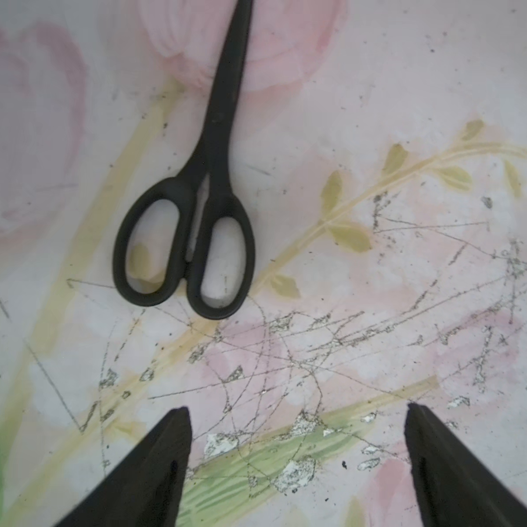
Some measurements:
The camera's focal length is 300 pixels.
Ignoring sideways offset, the dark scissors near <176, 189> are ahead of the fingertips along the gripper's axis by 9 cm.
The sideways and vertical offset from the gripper's axis to the dark scissors near <176, 189> is 6 cm to the left and 5 cm up.
